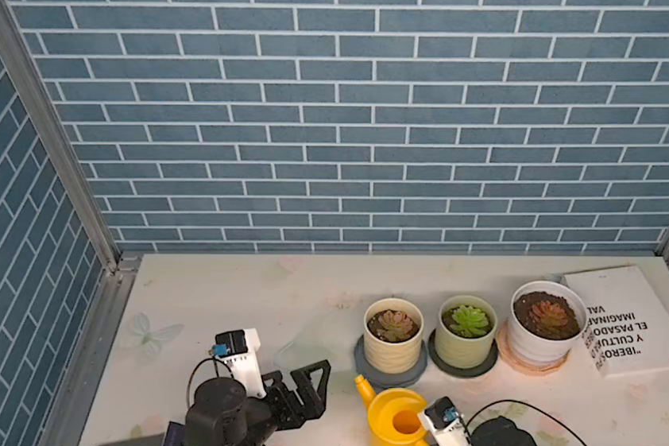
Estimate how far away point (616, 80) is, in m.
0.976
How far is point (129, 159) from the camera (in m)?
1.092
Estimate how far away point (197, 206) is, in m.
1.180
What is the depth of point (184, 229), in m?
1.213
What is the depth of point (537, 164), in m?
1.094
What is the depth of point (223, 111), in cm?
101.6
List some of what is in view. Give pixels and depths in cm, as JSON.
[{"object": "green pot with succulent", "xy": [466, 324], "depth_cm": 101.9}, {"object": "pink saucer", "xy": [516, 364], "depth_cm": 104.8}, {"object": "white book black text", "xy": [630, 330], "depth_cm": 106.2}, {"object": "white pot with red succulent", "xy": [547, 321], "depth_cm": 99.9}, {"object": "cream pot with succulent", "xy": [392, 327], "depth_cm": 101.0}, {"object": "dark green saucer", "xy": [434, 357], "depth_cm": 105.3}]
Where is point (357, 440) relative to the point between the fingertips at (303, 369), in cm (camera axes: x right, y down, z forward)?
7.5, 13.1, 12.5
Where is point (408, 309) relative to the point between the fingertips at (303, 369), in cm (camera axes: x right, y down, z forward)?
16.4, -8.4, 19.8
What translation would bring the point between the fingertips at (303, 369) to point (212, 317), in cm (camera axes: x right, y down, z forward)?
-19.8, -6.8, 25.6
